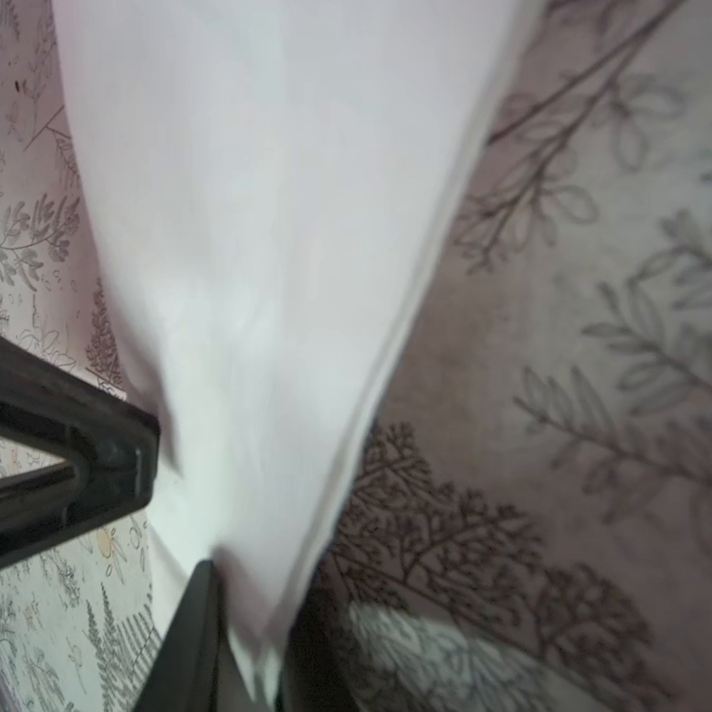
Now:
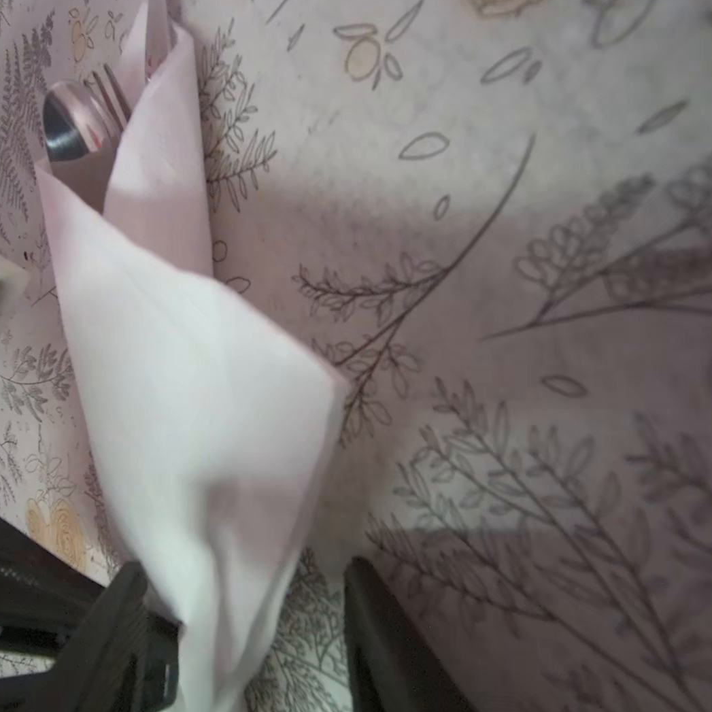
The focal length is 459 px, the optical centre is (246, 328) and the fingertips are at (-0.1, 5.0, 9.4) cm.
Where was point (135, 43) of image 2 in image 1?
out of view
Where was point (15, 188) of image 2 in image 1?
out of view
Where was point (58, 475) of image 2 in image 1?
[55, 351]
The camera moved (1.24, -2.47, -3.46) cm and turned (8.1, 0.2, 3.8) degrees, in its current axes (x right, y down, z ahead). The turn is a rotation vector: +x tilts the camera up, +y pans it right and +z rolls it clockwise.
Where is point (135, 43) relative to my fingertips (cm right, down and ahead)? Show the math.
In image 1: out of view, so can't triangulate
Depth ~ 14.7 cm
Right of the camera ~ -3.6 cm
Down from the camera ~ -8.6 cm
From the fingertips = (right, down, depth) - fingertips = (-3.6, -8.6, 14.7) - (-0.1, 5.0, 9.4) = (-3.5, -13.6, 5.3) cm
Would the fingertips close on that exact spot? no
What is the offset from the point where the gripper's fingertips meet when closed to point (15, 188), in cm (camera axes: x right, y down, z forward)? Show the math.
In image 1: out of view, so can't triangulate
Depth ~ 24.2 cm
Right of the camera ~ -12.2 cm
Down from the camera ~ -6.9 cm
From the fingertips = (right, down, depth) - fingertips = (-12.2, -6.9, 24.2) - (-0.1, 5.0, 9.4) = (-12.1, -11.9, 14.8) cm
Would the fingertips close on that exact spot? no
